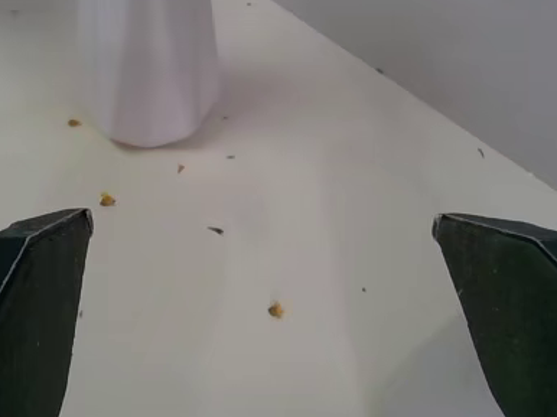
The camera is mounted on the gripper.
A string stretched from point (546, 297) to point (32, 309) would measure 6.6 cm.
Point (241, 0) appears at a camera distance of 41.0 cm.
The distance from point (38, 345) to point (241, 0) is 37.8 cm.
The camera's distance to point (269, 126) comes out to 33.3 cm.
Looking through the camera, point (67, 225) is about 8.7 cm away.
Measured in 3D, the distance from point (269, 126) to point (58, 400) is 26.4 cm.
Point (32, 309) appears at a camera distance of 7.1 cm.
